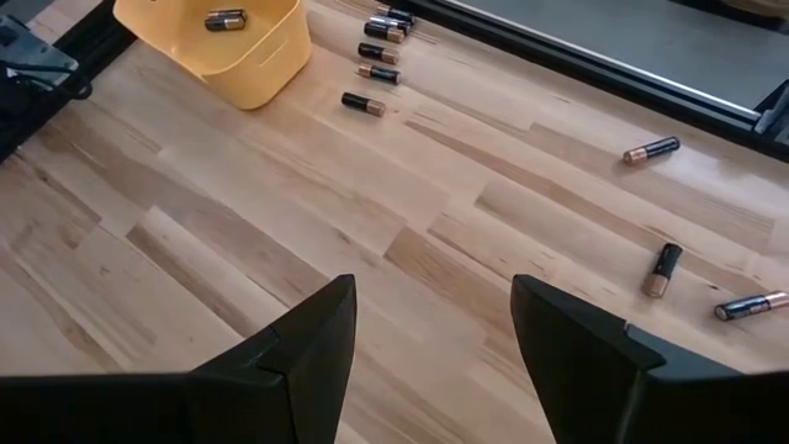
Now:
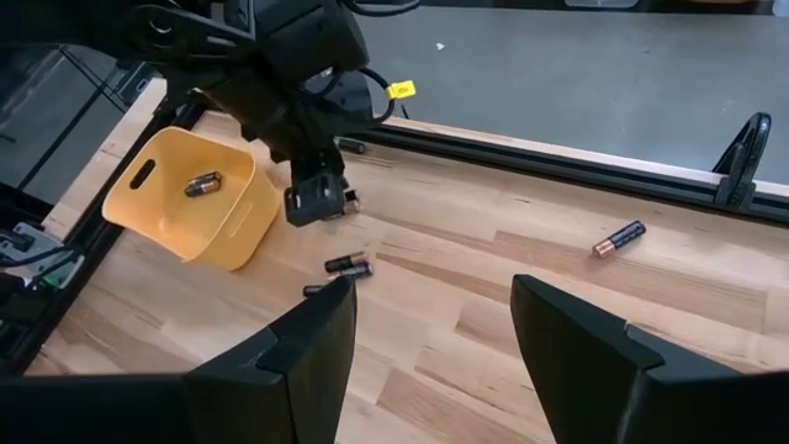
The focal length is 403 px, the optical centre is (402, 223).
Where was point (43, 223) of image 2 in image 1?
[28, 25]
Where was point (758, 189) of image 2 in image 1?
out of view
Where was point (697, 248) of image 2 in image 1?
[721, 172]
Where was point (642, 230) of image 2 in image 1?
[676, 145]
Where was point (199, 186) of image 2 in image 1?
[221, 20]
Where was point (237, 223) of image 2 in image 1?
[268, 53]
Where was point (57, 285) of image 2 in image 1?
[44, 86]
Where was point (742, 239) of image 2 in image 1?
[765, 172]
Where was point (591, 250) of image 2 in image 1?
[622, 156]
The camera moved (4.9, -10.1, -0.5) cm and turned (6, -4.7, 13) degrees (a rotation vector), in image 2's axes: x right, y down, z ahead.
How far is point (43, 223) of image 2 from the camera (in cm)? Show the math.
Match in image 1: (28, 25)
Lens distortion: small
Corrected for the turn = (28, 25) rotated by (-6, 4.7, -13) degrees = (70, 161)
Disparity in y = 161 - 223 = -62 px
Pixels from centre = 161 - 223 = -62 px
Depth = (focal length × move down - pixels from centre × move ahead) / disparity = (403 × (-10.1) - (-62) × (-0.5)) / (-62) = (-4070.3 - 31) / (-62) = -4101.3 / (-62) = 66.2 cm
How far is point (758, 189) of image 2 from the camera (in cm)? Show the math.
Match in image 1: out of view, so can't triangulate
Estimated depth ≈ 35.1 cm
